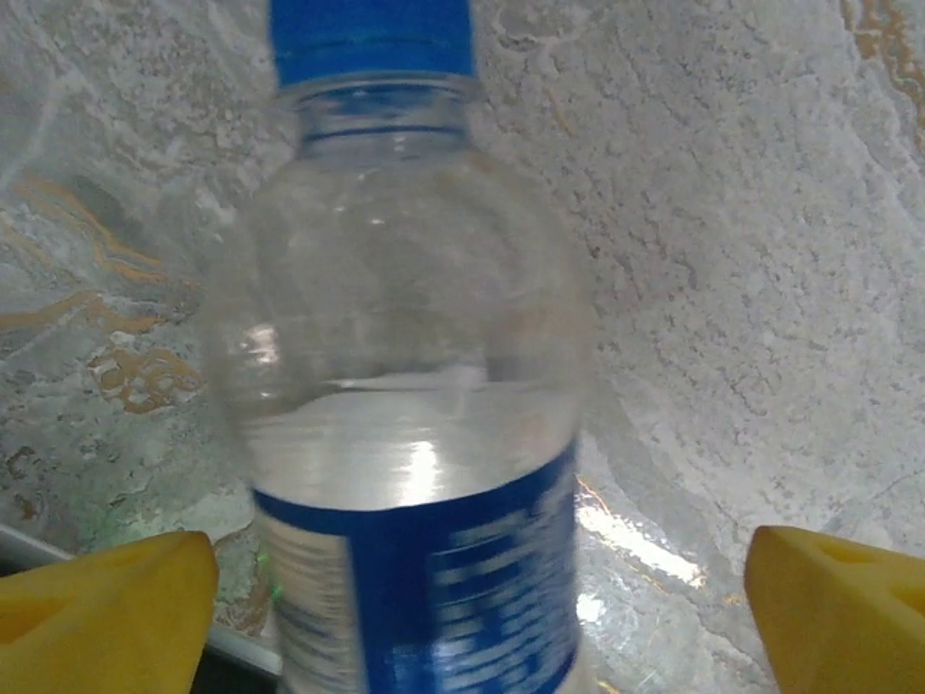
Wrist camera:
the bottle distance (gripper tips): 46 millimeters.
